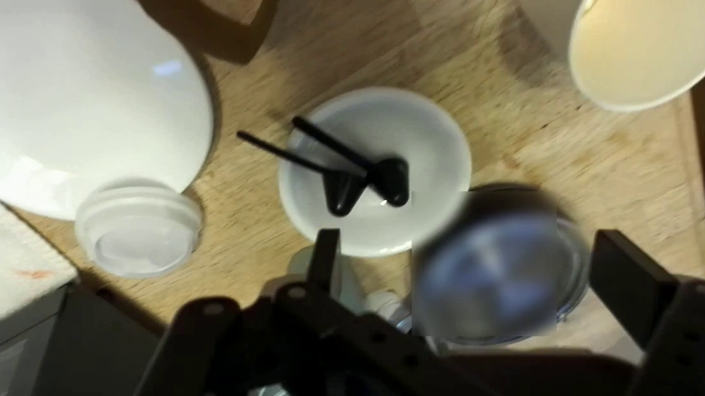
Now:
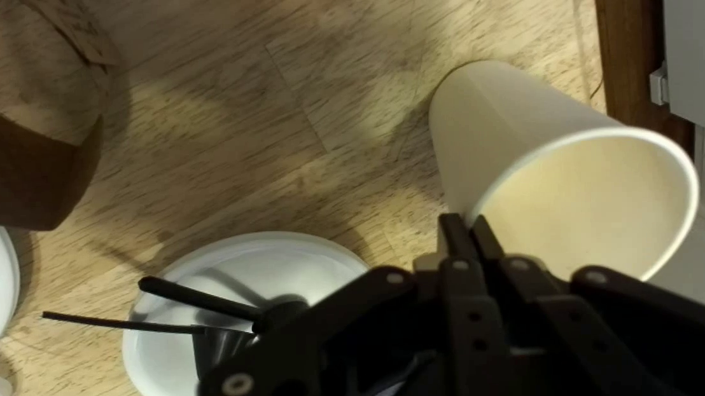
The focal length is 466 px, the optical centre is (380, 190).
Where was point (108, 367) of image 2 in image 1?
[263, 211]
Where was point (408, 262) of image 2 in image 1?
[490, 133]
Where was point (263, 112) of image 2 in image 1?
out of view
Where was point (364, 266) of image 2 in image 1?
[454, 121]
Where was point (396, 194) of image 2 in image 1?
[479, 67]
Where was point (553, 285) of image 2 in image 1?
on the gripper
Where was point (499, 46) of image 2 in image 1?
out of view
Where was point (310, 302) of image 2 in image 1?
[410, 162]
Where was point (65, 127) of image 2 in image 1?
[240, 10]
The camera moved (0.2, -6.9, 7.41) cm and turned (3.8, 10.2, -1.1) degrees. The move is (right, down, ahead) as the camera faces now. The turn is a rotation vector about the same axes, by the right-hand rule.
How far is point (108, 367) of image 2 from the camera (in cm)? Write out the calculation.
Same point in image 1: (263, 211)
Lens distortion: small
Without the rotation = (263, 211) rotated by (-3.8, -10.2, 1.1) degrees = (168, 241)
Shift in y = 241 - 367 = -126 px
Pixels from centre = 241 - 190 = 51 px
Depth = (focal length × move down - pixels from centre × move ahead) / shift = (466 × (-6.9) - 51 × 7.41) / (-126) = (-3215.4 - 377.91) / (-126) = -3593.31 / (-126) = 28.5 cm
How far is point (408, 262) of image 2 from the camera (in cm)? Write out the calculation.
Same point in image 1: (490, 133)
Lens distortion: small
Without the rotation = (490, 133) rotated by (-3.8, -10.2, 1.1) degrees = (405, 167)
Shift in y = 167 - 262 = -95 px
Pixels from centre = 167 - 190 = -23 px
Depth = (focal length × move down - pixels from centre × move ahead) / shift = (466 × (-6.9) - (-23) × 7.41) / (-95) = (-3215.4 - (-170.43)) / (-95) = -3044.97 / (-95) = 32.1 cm
